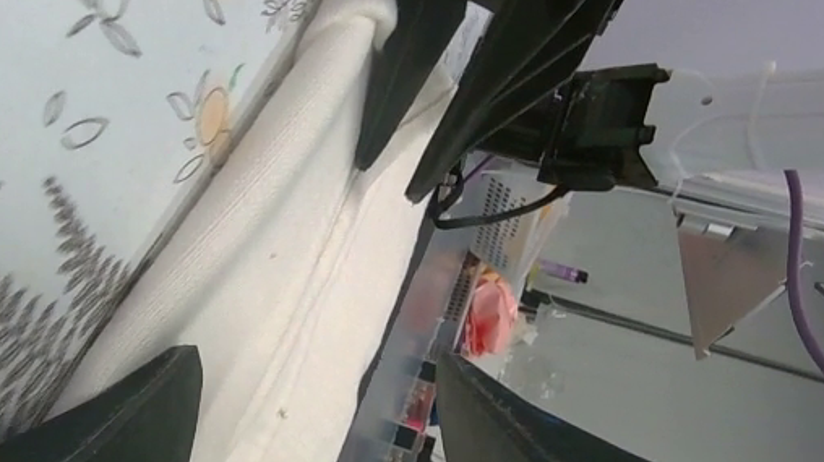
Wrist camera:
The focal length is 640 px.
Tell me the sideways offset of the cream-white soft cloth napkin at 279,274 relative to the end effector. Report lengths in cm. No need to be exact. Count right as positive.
-1
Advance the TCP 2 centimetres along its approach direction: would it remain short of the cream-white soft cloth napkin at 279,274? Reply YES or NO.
YES
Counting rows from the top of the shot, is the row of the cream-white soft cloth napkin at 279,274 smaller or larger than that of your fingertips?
smaller
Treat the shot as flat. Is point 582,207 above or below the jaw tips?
above
